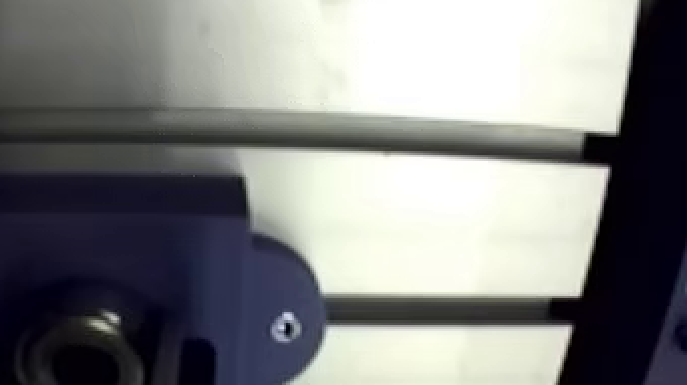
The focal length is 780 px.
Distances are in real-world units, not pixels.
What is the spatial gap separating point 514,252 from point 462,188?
0.026 meters

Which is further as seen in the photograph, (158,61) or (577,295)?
(577,295)

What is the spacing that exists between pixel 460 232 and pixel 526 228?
0.019m

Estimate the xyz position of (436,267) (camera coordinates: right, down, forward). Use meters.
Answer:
(0.025, 0.020, 0.208)

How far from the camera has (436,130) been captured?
20.1 centimetres

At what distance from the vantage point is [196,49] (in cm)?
17.6

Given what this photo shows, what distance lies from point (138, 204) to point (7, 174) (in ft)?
0.124

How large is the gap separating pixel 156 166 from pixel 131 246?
0.026 metres

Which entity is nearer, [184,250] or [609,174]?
[184,250]

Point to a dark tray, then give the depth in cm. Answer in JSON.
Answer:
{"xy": [651, 275], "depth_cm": 19.6}

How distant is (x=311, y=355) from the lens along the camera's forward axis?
0.200 meters

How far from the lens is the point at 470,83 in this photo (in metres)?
0.190

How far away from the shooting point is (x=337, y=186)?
0.195 m

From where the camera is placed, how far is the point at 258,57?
0.179m

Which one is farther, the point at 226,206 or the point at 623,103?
the point at 623,103

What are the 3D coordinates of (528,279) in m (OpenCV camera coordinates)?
(0.053, 0.024, 0.214)

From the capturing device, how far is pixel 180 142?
186mm

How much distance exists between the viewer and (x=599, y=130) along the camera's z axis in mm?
201
